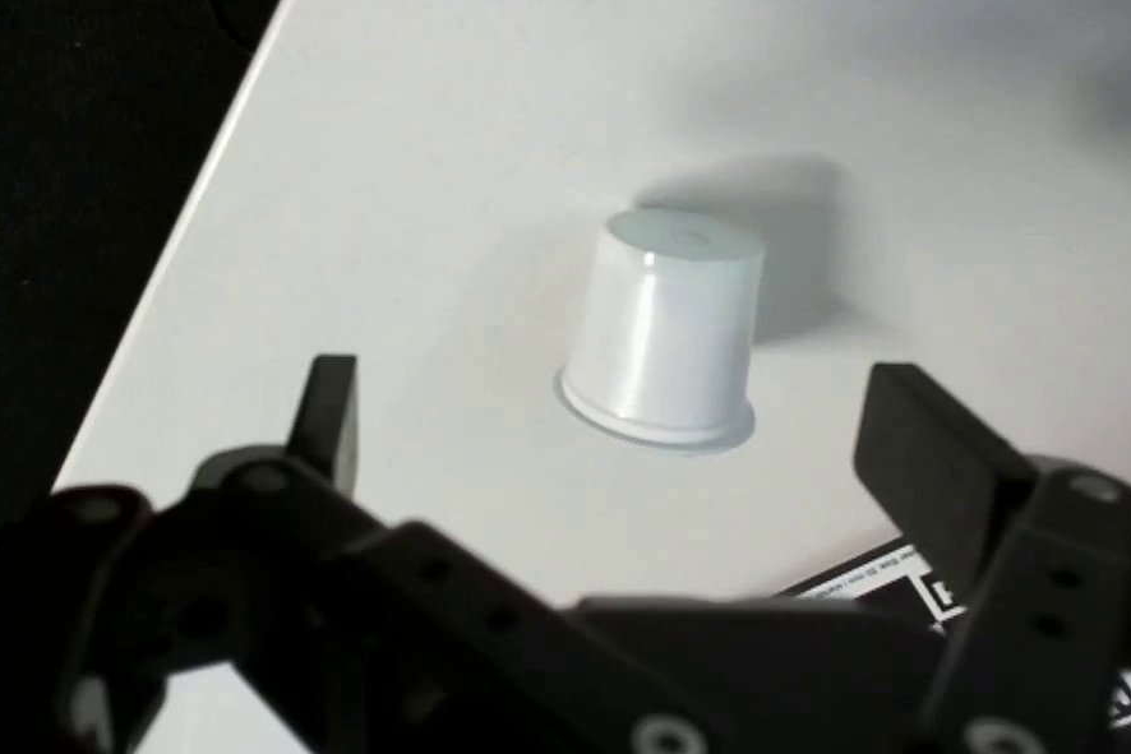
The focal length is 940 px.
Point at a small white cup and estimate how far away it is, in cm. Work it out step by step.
Location: (652, 379)
Edge pixels: (654, 443), (668, 209)
Apparent size = sqrt((668 - 654)**2 + (443 - 209)**2) = 234 px
Real size ~ 5.8 cm
Distance from the camera = focal length * real size / apparent size = 940 * 5.8 / 234 = 23.3 cm
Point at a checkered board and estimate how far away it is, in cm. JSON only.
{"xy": [885, 579], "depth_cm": 30.1}
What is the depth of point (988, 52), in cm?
21.5
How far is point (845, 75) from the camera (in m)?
0.22
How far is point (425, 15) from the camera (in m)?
0.21
